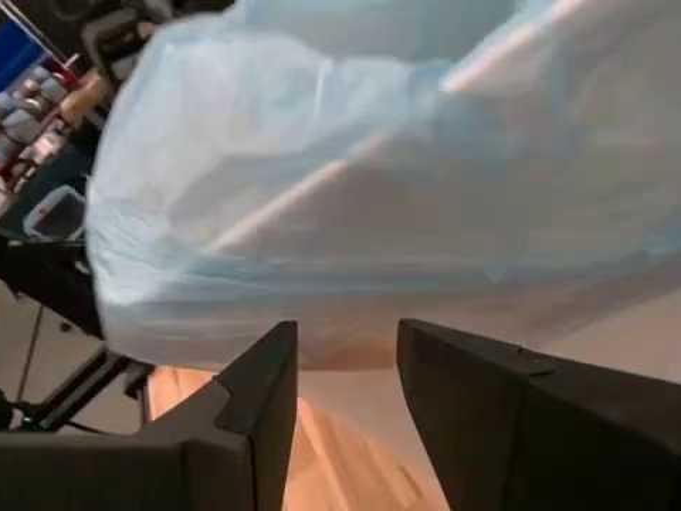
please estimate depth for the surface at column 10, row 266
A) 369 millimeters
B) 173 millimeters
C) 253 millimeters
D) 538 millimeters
D

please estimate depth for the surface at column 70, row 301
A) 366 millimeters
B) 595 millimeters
B

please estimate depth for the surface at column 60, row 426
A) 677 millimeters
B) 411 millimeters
A

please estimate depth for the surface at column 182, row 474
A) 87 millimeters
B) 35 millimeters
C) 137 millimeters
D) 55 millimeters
B

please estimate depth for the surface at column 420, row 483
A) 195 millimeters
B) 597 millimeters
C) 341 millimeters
C

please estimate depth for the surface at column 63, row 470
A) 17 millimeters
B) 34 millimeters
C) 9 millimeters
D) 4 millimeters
B

